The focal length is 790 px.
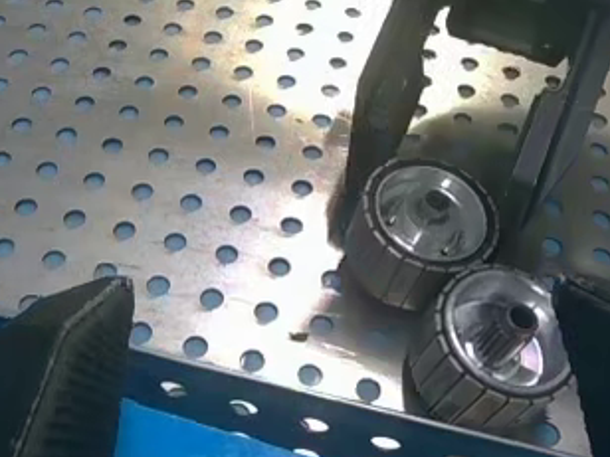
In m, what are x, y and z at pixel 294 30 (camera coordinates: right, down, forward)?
(-0.004, -0.073, 0.287)

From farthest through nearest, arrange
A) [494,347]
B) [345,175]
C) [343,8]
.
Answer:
1. [343,8]
2. [345,175]
3. [494,347]

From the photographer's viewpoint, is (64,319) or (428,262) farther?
(428,262)

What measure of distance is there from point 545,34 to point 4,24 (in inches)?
7.15

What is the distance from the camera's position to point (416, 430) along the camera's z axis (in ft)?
0.495

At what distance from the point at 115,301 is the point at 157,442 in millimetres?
28

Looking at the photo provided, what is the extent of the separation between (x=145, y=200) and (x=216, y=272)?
0.033 metres

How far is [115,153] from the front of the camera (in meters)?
0.240

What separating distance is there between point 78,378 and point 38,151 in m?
0.173

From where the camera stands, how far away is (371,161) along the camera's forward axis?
0.231 meters

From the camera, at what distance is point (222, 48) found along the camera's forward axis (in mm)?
276

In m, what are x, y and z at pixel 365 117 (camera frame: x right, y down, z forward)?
(0.017, -0.032, 0.226)

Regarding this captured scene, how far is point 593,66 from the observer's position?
0.205 meters

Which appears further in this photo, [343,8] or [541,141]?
[343,8]

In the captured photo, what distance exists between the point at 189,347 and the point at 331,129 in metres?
0.092

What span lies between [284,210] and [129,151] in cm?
5.2

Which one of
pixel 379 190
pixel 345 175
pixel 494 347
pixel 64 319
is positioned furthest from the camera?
pixel 345 175

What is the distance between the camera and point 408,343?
0.204 m

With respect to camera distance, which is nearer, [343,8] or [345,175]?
[345,175]

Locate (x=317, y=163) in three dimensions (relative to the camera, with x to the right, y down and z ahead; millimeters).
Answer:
(4, -20, 247)

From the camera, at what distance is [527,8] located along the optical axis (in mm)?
214

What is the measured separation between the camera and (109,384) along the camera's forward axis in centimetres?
9.1

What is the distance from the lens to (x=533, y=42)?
0.223 m
